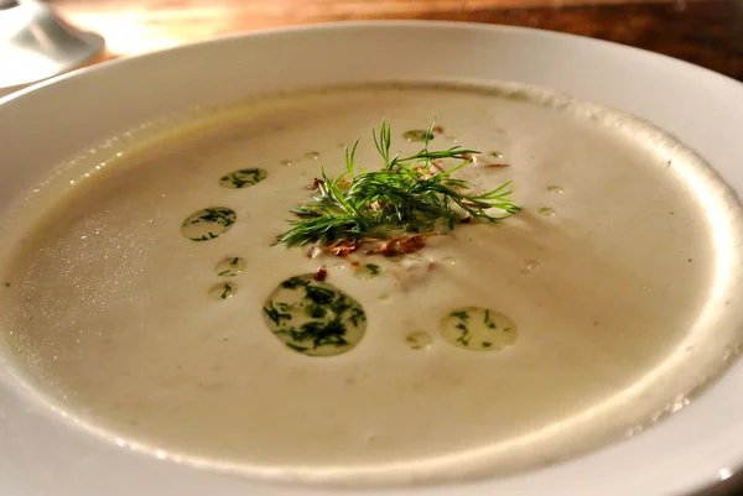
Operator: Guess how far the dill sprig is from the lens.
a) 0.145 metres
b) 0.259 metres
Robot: b) 0.259 metres
